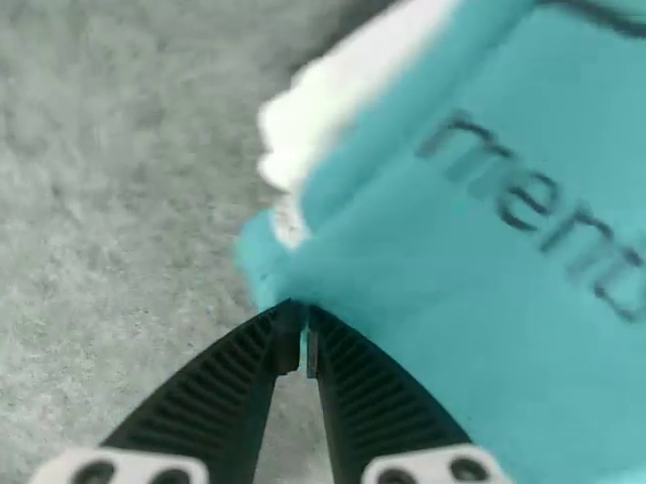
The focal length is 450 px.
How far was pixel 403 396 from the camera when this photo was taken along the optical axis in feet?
0.312

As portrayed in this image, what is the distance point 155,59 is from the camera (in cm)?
15.3

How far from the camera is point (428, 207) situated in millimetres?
123

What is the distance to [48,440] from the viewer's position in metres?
0.249

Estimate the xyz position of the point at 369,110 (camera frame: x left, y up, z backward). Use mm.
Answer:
(-9, 33, -115)

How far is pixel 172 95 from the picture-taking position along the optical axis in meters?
0.158

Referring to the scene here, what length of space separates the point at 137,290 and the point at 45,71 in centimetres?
9.1

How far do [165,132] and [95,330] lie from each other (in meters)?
0.104

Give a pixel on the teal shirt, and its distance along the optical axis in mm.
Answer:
(485, 231), 125 mm

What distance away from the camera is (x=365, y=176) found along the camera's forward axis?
0.122m

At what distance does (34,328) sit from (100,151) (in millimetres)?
99

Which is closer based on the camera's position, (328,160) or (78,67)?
(328,160)

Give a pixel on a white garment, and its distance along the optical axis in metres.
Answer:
(353,91), 0.117 metres

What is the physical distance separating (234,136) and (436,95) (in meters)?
0.080

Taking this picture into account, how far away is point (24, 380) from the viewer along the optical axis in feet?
0.747

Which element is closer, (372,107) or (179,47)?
(372,107)

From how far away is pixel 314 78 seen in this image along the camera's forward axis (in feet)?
0.411

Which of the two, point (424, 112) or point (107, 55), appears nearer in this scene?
point (424, 112)

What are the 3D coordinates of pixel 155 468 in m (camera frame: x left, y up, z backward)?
(0.027, -0.035, -0.070)
